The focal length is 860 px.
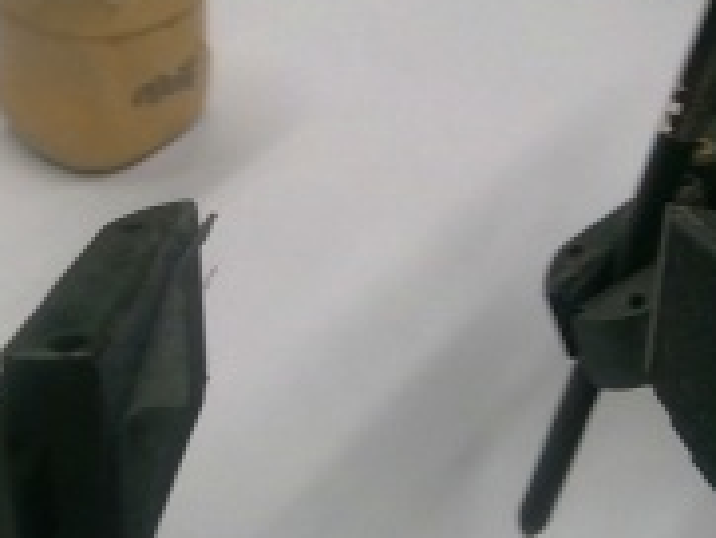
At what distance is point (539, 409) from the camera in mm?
285

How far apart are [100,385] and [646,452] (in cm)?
24.2

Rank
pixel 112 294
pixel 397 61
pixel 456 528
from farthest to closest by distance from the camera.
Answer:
pixel 397 61 → pixel 456 528 → pixel 112 294

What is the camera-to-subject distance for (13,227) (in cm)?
30.8

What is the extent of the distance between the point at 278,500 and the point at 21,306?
10.9 centimetres

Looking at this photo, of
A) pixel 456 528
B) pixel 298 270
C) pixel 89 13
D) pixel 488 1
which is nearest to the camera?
pixel 456 528

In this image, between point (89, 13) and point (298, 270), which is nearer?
point (89, 13)

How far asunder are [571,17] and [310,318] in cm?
27.6

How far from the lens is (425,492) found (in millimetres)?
257

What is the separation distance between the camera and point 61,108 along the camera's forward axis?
31.0cm

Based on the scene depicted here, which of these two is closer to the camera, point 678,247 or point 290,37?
point 678,247

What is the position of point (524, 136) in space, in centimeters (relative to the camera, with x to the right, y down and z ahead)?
(7.5, -6.1, 38.9)

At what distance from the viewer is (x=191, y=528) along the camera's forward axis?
23.9 centimetres

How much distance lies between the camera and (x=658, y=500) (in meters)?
0.266

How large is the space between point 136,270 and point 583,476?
215mm

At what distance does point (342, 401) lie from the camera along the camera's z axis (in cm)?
27.5

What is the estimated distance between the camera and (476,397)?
0.932 feet

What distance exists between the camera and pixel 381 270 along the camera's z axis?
318mm

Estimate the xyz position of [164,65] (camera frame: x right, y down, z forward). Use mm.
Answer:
(-73, -76, 317)

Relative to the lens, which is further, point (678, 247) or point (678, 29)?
point (678, 29)

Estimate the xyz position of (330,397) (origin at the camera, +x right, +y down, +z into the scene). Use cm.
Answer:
(-0.9, 4.1, 27.6)

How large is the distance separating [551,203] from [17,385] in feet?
1.018

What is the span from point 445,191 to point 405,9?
0.493 feet
